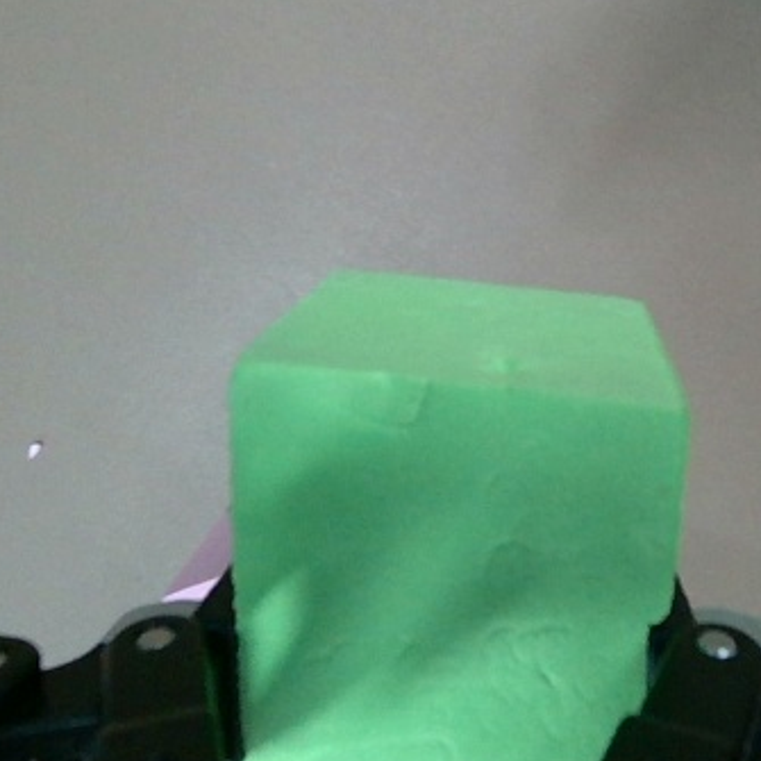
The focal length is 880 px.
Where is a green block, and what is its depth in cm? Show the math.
Position in the image: (460, 453)
Endpoints: (235, 530), (678, 530)
Apparent size = 678 - 235 = 443 px
Actual size ≈ 5.9 cm
Distance = focal length × actual size / apparent size = 880 × 5.9 / 443 = 11.7 cm
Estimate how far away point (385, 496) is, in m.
0.115
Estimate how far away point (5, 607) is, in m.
0.398
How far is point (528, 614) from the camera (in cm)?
11.7
